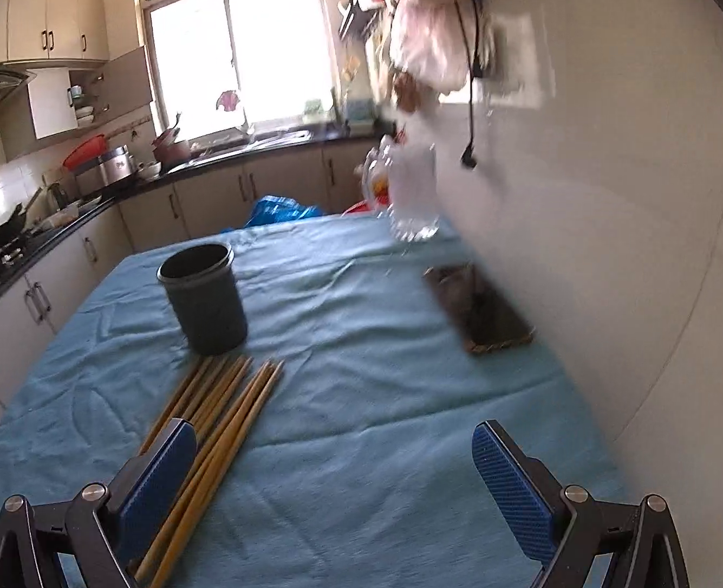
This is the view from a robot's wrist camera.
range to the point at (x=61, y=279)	90.9 centimetres
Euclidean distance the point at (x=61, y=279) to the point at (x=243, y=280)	109.0 centimetres
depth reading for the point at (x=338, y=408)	26.7 centimetres
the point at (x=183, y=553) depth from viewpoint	15.2 centimetres
